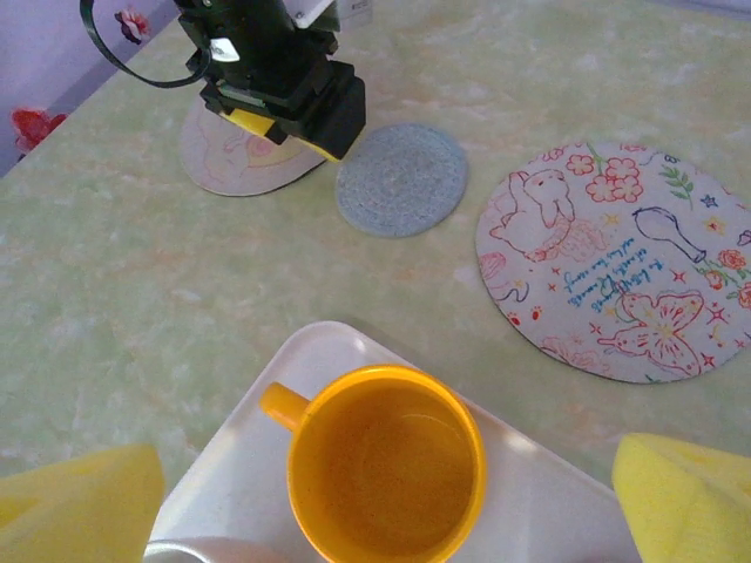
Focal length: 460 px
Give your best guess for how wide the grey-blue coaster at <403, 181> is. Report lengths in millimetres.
104 mm
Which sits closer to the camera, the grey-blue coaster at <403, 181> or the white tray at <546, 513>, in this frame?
The white tray
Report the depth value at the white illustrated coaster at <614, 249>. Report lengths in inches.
11.9 in
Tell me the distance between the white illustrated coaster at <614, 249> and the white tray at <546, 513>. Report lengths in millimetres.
171 mm
